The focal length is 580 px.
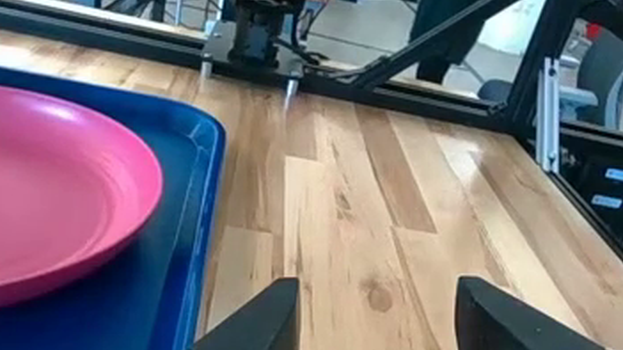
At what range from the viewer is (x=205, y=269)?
368 millimetres

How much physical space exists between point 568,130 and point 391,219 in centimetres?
43.6

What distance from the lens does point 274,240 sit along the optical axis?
1.384 ft

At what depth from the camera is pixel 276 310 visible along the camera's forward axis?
3.46 inches

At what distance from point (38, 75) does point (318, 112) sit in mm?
302

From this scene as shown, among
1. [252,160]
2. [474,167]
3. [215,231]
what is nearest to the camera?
[215,231]

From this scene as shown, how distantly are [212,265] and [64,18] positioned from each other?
0.509 metres

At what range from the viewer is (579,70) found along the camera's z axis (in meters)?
2.339

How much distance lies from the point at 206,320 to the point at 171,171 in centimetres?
18.1

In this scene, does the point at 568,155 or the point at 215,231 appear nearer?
the point at 215,231

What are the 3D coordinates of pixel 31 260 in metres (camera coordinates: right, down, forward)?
(-0.156, 0.048, 0.323)

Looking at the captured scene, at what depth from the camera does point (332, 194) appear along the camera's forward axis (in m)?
0.508

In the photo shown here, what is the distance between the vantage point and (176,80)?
0.679 metres

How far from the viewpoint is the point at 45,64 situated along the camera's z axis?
631 millimetres

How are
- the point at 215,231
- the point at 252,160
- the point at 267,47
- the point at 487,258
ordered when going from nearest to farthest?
1. the point at 215,231
2. the point at 487,258
3. the point at 252,160
4. the point at 267,47

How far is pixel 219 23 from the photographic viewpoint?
2.626ft

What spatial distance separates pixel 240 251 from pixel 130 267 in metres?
0.077

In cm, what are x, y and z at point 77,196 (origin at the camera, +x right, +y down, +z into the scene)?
(-15.8, 1.5, 39.3)

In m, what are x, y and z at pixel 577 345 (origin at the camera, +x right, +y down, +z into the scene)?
(0.036, 0.023, 0.075)

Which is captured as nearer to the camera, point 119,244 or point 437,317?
point 119,244

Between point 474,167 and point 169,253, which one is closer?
point 169,253

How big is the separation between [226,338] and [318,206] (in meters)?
0.406

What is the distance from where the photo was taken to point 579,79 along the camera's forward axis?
7.554 feet
